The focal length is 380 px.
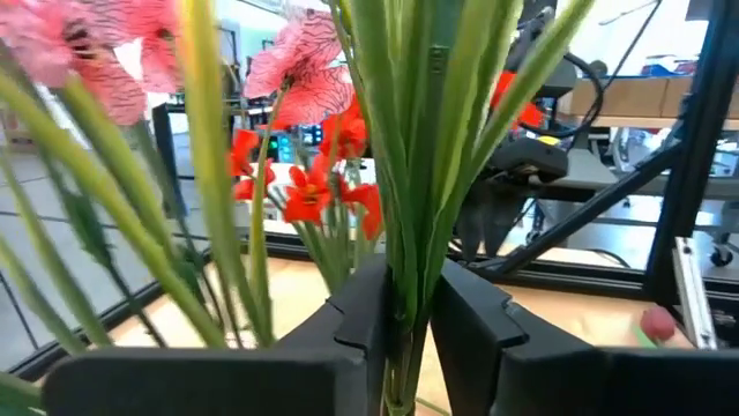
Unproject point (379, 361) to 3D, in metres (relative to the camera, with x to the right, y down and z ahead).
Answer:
(0.001, 0.029, 0.072)

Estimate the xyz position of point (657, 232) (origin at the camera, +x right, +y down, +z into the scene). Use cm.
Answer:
(41.5, 3.1, 53.9)

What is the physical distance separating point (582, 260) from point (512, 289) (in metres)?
0.17

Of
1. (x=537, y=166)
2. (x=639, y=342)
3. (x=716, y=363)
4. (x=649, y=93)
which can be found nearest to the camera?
(x=716, y=363)

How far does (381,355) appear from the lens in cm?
7.6

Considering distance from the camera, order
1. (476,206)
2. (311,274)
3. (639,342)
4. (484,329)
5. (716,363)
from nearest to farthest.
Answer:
(716,363) → (484,329) → (476,206) → (639,342) → (311,274)

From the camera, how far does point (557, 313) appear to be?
551 millimetres

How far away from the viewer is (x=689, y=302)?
19.55 inches

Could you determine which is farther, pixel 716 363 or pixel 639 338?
pixel 639 338

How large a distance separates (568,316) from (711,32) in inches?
15.61

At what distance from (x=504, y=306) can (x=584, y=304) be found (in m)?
0.60

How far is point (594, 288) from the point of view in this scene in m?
0.59

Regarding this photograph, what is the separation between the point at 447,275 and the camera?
0.296 feet

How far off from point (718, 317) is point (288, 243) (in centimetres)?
71.6

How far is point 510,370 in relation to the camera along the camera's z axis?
2.22 inches

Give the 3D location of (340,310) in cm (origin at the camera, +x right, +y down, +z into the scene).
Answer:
(-0.6, 1.9, 7.2)

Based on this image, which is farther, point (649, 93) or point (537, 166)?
point (649, 93)

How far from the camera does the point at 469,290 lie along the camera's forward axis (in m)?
0.08

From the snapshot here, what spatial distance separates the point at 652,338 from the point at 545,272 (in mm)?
178

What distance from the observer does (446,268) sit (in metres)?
0.09

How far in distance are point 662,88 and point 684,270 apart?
1.77 metres

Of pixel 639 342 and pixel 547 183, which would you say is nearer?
pixel 547 183

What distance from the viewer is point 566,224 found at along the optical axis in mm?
559
